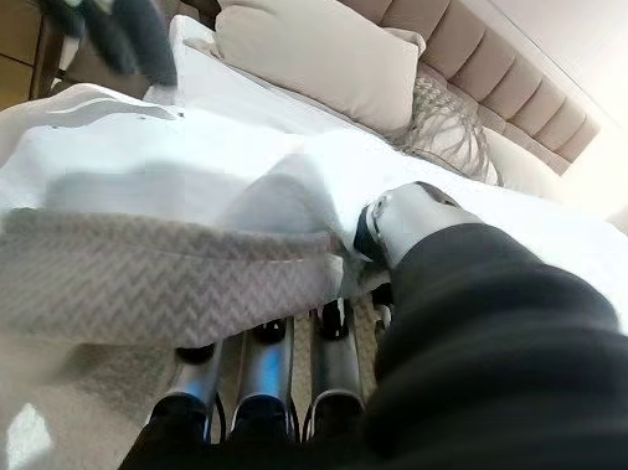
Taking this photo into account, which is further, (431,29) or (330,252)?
(431,29)

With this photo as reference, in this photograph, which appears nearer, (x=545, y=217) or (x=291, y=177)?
(x=291, y=177)

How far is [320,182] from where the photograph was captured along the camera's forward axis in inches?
4.13

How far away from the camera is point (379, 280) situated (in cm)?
10.2

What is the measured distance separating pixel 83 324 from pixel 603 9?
2020 mm

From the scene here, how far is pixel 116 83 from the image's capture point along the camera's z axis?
806mm

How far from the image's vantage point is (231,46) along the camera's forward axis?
81.3cm

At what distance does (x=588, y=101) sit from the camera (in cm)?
177.6

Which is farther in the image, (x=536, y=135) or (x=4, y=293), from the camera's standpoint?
(x=536, y=135)

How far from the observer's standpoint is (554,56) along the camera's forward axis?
1576mm

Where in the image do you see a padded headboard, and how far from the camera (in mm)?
(442, 21), 1242 mm

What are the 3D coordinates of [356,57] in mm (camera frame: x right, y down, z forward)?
(109, -444, 962)

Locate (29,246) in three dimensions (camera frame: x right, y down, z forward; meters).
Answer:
(-0.067, 0.003, 0.088)

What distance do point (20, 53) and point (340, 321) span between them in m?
0.921

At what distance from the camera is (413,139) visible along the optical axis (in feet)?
3.441

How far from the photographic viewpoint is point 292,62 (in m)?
0.867

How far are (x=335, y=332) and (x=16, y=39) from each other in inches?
36.19

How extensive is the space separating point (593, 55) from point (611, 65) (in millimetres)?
128
